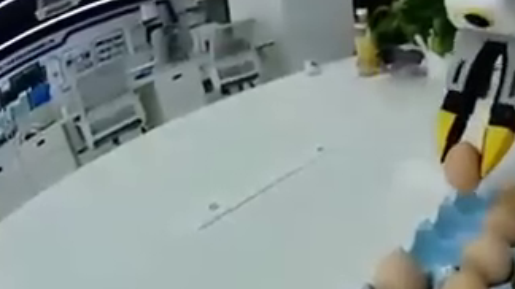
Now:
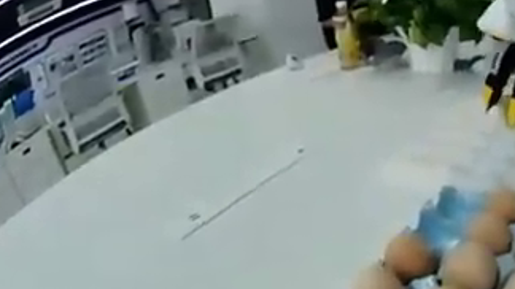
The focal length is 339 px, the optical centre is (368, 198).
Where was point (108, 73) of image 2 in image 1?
[125, 72]
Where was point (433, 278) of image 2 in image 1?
[451, 266]
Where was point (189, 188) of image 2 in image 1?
[210, 180]
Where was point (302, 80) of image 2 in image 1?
[320, 85]
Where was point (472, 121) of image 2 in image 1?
hidden
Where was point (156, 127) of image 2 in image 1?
[169, 127]
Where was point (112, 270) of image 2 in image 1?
[129, 255]
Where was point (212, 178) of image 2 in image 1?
[232, 172]
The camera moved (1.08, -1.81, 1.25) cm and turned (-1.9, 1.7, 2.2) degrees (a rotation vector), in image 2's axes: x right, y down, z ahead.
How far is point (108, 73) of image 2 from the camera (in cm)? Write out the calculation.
Same point in image 1: (125, 72)
Lens distortion: too large to triangulate
Depth by eye ≈ 175.6 cm
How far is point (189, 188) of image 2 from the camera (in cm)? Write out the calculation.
Same point in image 1: (210, 180)
Lens distortion: too large to triangulate
Depth by eye ≈ 47.1 cm
